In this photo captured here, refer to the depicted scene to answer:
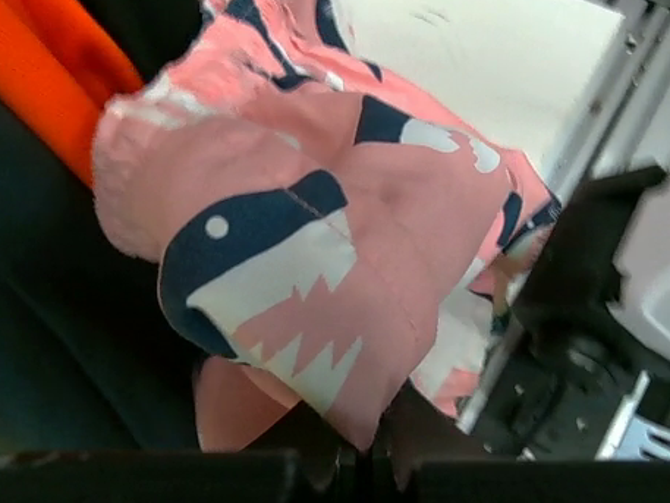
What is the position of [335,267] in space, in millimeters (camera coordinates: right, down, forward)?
(0, 3, 102)

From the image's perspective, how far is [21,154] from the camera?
142mm

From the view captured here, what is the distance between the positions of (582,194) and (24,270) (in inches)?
8.07

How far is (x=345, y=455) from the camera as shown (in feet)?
0.250

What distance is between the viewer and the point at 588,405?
12.97 inches

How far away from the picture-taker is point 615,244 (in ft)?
0.683

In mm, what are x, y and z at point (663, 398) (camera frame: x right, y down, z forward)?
(200, 89, 329)

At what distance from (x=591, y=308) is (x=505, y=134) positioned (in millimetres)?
224

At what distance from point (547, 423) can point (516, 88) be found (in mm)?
238

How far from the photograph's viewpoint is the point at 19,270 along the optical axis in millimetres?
143

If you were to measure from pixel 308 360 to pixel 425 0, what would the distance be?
421mm

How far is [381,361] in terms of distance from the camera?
99 millimetres

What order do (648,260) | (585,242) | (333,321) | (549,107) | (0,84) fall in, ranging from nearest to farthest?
(333,321) < (0,84) < (648,260) < (585,242) < (549,107)

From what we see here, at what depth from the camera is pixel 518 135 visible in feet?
1.330

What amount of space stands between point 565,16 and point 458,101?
0.109 meters

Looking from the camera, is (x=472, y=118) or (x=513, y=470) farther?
(x=472, y=118)

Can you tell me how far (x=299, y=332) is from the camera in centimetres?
9.9

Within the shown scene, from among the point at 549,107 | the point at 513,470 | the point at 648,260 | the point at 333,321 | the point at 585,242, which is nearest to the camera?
the point at 513,470

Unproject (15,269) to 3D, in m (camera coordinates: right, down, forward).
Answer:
(-0.077, 0.004, 0.142)

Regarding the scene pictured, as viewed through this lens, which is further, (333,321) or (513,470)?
(333,321)

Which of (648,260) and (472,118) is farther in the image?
(472,118)

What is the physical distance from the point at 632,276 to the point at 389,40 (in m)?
0.308

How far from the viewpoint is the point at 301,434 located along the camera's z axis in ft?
0.279
